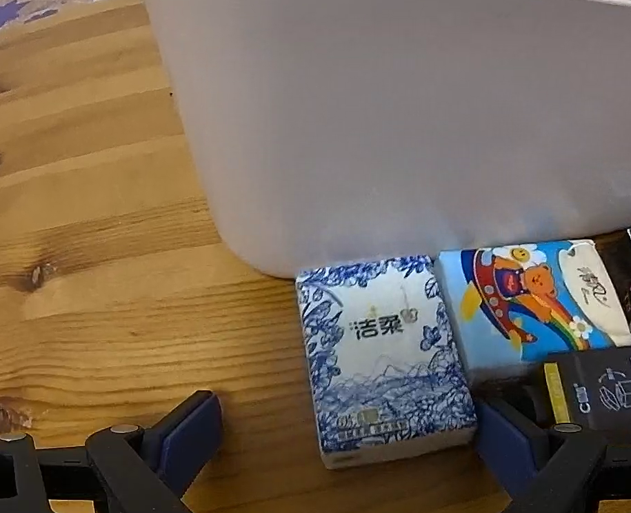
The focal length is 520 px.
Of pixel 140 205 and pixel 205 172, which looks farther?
pixel 140 205

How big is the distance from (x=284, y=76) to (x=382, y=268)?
0.081m

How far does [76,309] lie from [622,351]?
0.198 meters

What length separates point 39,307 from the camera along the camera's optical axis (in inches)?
7.49

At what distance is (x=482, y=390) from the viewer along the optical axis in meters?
0.145

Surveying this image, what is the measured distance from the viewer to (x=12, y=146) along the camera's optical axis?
0.851 feet

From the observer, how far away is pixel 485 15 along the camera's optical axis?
0.099 meters

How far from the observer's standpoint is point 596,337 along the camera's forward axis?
152mm

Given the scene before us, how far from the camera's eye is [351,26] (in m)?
0.100

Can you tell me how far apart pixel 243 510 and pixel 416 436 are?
58 mm

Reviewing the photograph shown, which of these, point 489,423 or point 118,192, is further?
point 118,192

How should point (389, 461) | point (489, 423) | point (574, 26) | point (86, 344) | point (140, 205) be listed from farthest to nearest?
point (140, 205), point (86, 344), point (389, 461), point (489, 423), point (574, 26)

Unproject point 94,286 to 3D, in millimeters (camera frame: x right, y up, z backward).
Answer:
(-90, -11, -196)

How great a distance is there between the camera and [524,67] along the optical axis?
4.43 inches

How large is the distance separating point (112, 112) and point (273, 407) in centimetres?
19.8

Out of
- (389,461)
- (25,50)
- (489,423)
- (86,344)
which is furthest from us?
(25,50)

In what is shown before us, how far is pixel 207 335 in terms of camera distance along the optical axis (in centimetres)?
18.2

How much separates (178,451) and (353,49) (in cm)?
9.9

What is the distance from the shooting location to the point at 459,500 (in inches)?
5.58

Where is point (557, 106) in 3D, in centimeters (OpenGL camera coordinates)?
(6.5, 4.1, -12.4)

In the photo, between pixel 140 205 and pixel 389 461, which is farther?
pixel 140 205

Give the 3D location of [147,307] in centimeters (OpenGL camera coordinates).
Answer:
(-6.4, -1.9, -19.0)
